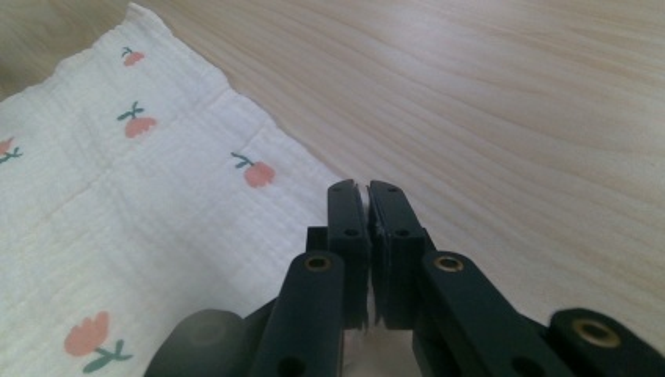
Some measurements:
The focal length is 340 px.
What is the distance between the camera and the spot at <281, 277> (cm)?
12.6 centimetres

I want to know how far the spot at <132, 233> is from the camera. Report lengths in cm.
15.1 centimetres

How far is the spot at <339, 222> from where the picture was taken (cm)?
8.2 centimetres

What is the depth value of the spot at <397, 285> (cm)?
7.5 centimetres

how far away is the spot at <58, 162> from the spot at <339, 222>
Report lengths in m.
0.187 metres

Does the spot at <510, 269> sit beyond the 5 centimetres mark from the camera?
yes

